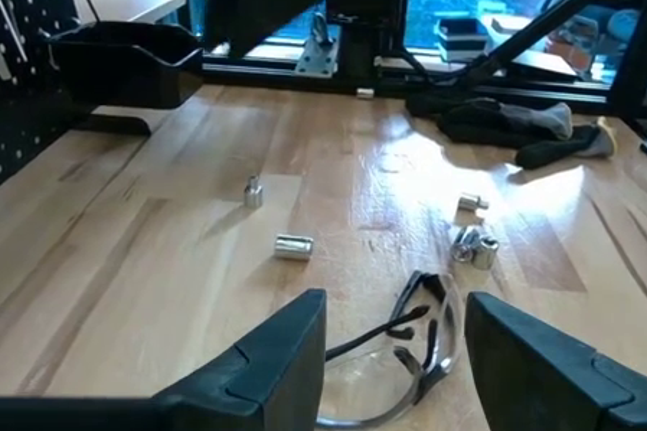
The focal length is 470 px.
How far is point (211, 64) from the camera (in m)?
0.637
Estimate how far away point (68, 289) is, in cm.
30.6
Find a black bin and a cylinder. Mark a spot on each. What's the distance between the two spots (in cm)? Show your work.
Black bin: at (130, 62), depth ≈ 38.4 cm
Cylinder: at (294, 247), depth ≈ 34.2 cm
Gap across the image ≈ 20.7 cm
Depth gap = 38.4 − 34.2 = 4.2 cm
Straight-line distance = √(gap across the image² + depth gap²) = √(20.7² + 4.2²) = 21.1 cm
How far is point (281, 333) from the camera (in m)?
0.080
